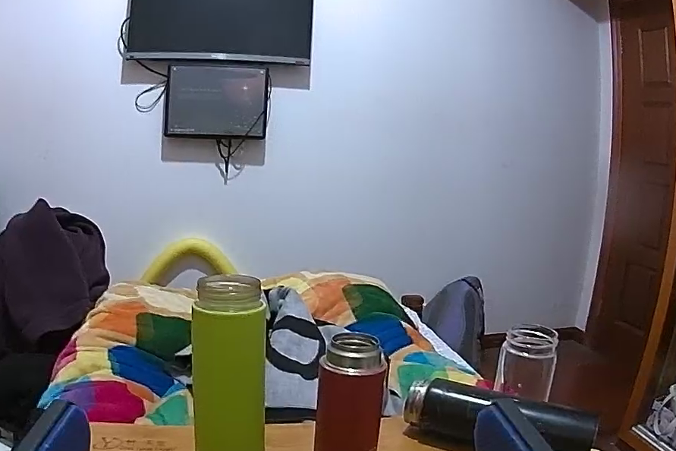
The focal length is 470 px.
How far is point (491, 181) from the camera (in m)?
2.082
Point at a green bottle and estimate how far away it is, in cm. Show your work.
Pixel: (231, 306)
Endpoints: (193, 379), (264, 379)
Span in pixels = 264 - 193 = 71 px
Actual span ~ 6.0 cm
Distance = focal length * actual span / span in pixels = 470 * 6.0 / 71 = 39.7 cm
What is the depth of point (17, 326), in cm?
90.4
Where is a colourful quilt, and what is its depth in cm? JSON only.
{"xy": [121, 368], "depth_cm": 79.7}
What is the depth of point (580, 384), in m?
1.909
